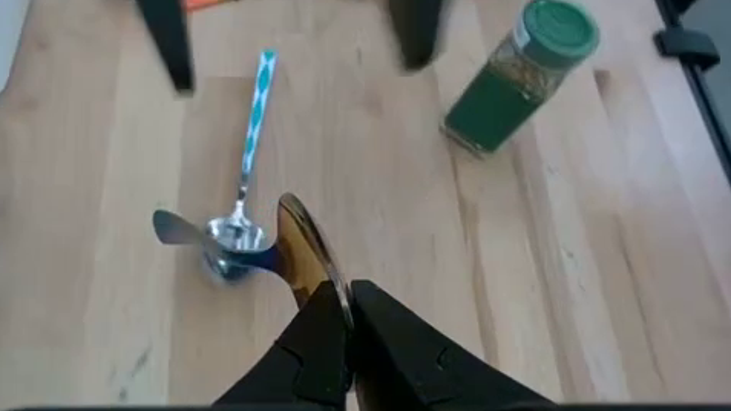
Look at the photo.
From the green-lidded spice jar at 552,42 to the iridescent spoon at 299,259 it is 22.1 cm.
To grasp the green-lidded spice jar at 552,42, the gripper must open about 4.2 cm.
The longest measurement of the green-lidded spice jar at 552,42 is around 10.6 cm.
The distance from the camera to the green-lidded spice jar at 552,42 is 26.4 cm.
